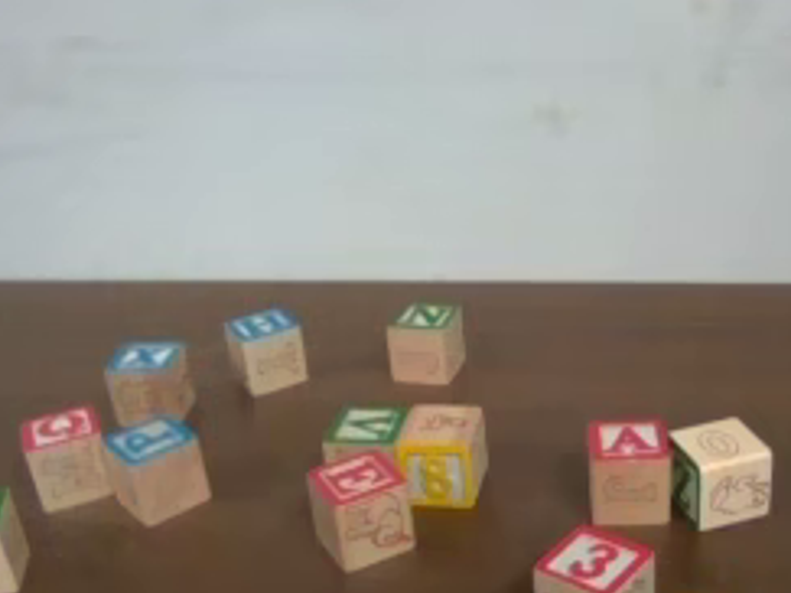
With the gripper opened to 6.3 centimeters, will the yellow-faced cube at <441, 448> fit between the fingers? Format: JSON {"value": true}
